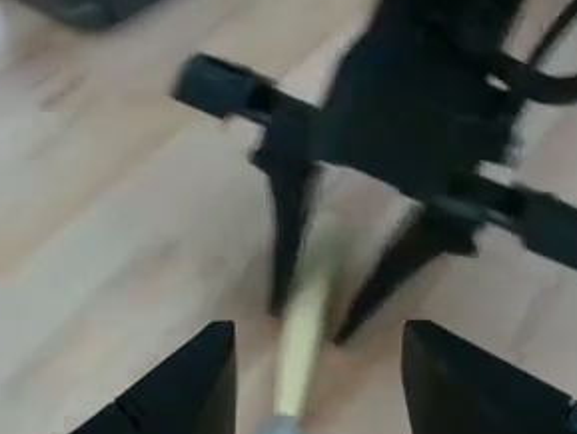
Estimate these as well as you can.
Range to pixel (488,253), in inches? 13.2 inches
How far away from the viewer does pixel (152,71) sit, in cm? 42.1 centimeters
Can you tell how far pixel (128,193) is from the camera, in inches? 14.0 inches
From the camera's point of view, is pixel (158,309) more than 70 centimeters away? No
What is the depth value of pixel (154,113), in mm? 396 millimeters
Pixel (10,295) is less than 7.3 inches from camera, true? No
